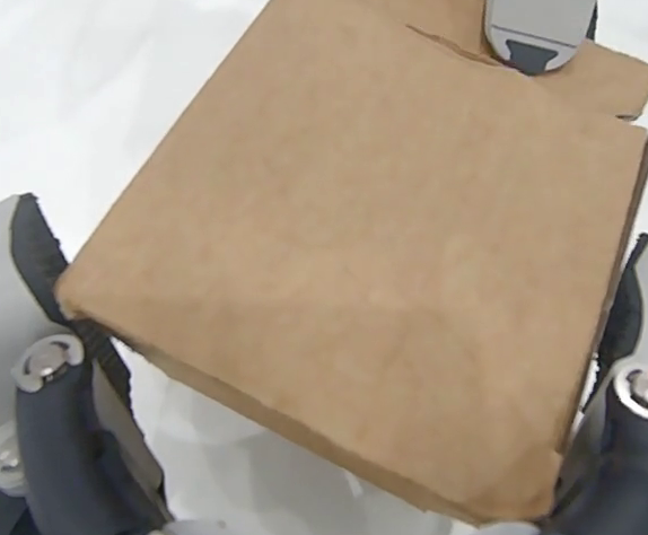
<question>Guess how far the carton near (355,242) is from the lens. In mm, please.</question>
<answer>87</answer>
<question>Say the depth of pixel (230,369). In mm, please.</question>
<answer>79</answer>
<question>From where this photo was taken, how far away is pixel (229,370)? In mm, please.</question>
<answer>79</answer>
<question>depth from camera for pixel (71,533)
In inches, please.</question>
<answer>2.7</answer>
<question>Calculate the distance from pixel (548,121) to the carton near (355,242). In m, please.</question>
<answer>0.046</answer>
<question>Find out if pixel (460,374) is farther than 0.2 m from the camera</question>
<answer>nope</answer>
